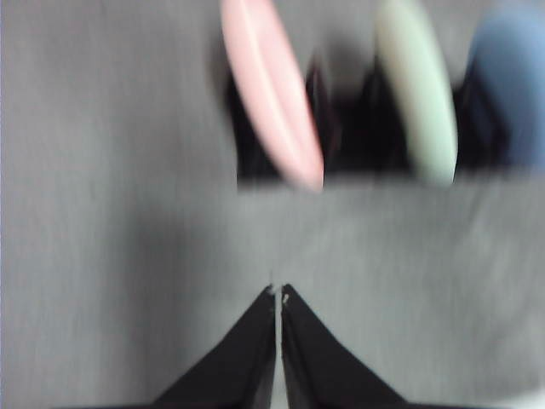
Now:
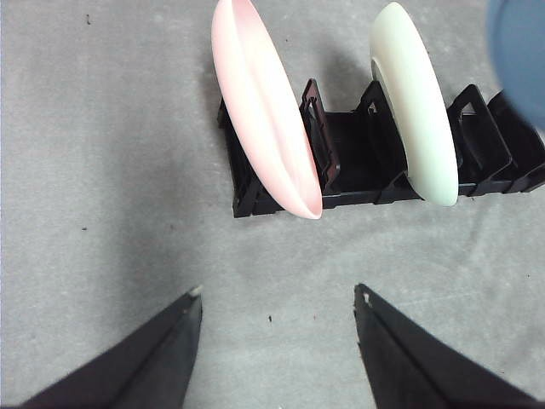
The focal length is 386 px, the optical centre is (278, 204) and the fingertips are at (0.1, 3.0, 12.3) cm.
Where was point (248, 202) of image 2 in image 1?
[251, 171]
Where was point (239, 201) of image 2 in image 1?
[243, 169]
